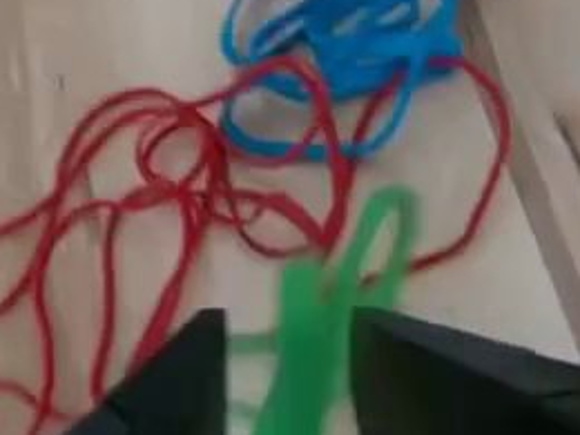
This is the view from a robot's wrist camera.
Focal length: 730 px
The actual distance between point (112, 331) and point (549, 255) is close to 11.9 centimetres.
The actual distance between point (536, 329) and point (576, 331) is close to 0.9 centimetres.
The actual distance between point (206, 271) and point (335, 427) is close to 5.5 centimetres.
